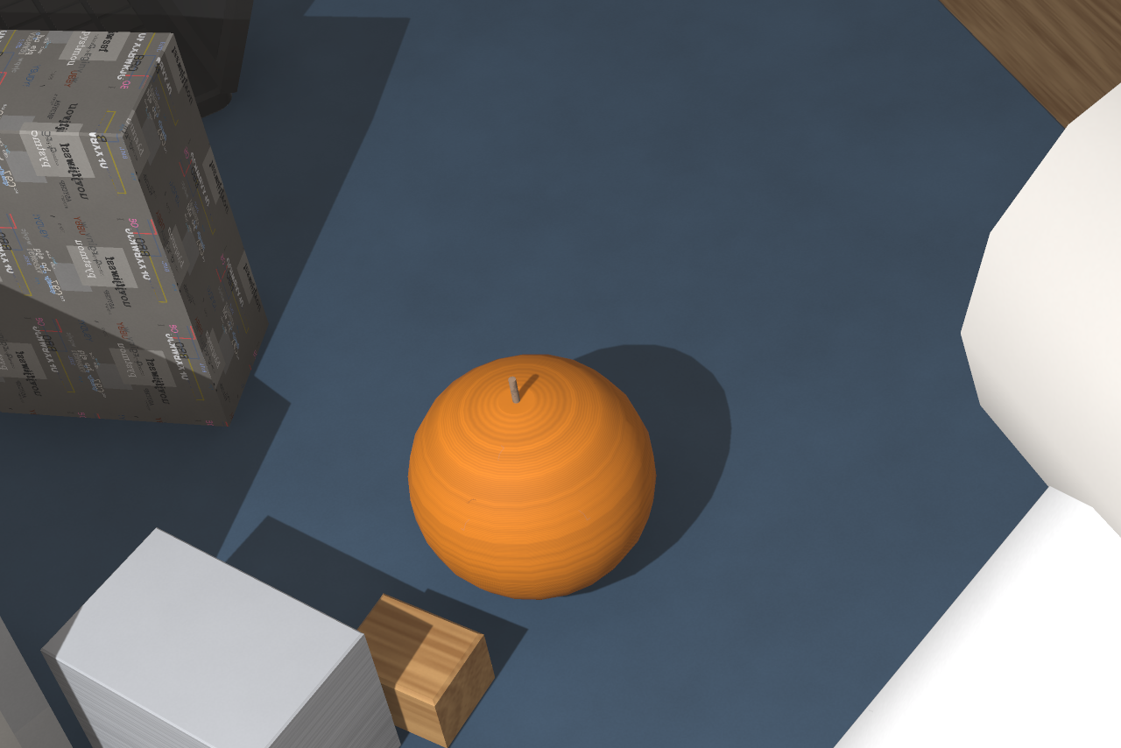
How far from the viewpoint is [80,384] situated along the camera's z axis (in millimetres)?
763

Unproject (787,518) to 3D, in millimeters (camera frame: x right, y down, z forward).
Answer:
(79, 50, 704)

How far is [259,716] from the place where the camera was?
597mm

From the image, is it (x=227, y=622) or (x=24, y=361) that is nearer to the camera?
(x=227, y=622)

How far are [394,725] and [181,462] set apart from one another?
0.525 ft

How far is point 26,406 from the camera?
780 millimetres

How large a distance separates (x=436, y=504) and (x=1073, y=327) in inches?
15.40

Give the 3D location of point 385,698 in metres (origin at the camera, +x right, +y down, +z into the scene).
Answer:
(-0.057, 0.105, 0.653)

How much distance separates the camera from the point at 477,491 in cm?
64.4

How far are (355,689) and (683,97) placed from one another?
345 mm

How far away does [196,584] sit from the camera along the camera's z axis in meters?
0.634

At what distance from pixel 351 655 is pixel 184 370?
17.6 centimetres

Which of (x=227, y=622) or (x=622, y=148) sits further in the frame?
(x=622, y=148)

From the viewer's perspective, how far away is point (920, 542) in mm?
690

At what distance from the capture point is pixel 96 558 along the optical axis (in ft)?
2.396

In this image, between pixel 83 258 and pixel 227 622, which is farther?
pixel 83 258

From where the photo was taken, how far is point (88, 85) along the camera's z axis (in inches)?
26.77

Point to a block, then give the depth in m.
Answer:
[426, 667], 0.646 m
